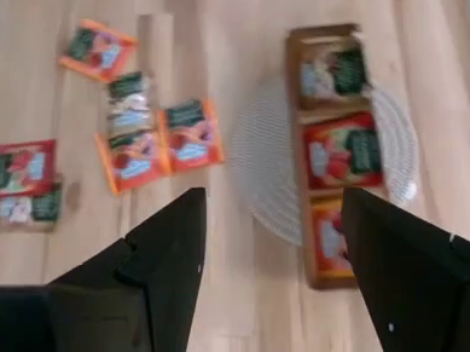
What lateral offset separates the wooden tray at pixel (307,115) from the gripper's fingertips?
5.1 centimetres right
For alignment with the dark label at pixel (184,115), what lateral step should the arm take?
7.9 centimetres left
Given the gripper's current pointing direction, how far ahead of the fingertips is the wooden tray?
27.3 centimetres
What is the remaining forward travel for the fingers to reach the dark label at pixel (184,115)?
32.6 centimetres
